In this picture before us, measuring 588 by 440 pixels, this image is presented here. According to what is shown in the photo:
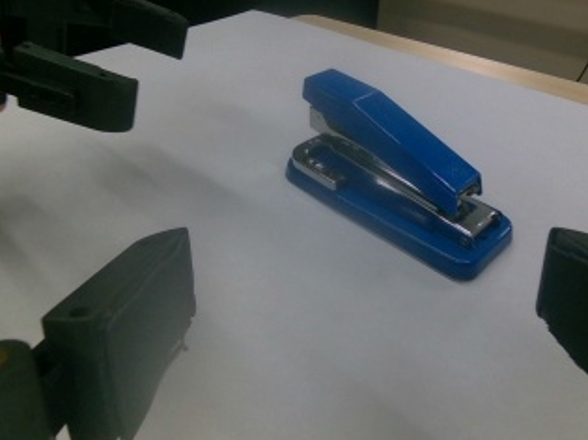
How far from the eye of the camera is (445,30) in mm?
1413

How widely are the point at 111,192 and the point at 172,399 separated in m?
0.151

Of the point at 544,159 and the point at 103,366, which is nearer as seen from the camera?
the point at 103,366

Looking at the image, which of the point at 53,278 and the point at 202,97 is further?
the point at 202,97

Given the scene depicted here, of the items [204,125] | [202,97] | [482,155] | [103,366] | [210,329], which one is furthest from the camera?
[202,97]

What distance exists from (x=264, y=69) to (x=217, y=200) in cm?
20.7

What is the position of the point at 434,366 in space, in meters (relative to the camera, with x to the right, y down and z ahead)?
(0.055, 0.057, 0.154)

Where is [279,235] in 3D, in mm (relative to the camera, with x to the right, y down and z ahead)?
(-7, 8, 218)

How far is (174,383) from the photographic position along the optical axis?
16.0 centimetres

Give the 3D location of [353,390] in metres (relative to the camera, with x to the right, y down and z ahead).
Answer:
(0.023, 0.064, 0.150)

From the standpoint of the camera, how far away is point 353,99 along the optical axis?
8.26 inches

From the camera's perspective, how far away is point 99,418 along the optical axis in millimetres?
65

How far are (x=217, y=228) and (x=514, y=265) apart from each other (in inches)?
6.08

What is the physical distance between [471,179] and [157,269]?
0.154 m

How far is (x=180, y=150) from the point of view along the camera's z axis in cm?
29.4

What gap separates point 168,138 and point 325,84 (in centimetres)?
14.0

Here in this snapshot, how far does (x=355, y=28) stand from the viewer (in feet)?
1.820

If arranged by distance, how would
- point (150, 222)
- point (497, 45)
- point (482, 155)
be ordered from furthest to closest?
point (497, 45)
point (482, 155)
point (150, 222)

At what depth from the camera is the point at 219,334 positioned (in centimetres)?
17.5

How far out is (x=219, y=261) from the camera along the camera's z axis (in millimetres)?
207

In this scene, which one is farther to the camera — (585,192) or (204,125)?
(204,125)

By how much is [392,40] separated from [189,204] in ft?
1.292

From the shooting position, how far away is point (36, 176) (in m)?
0.283
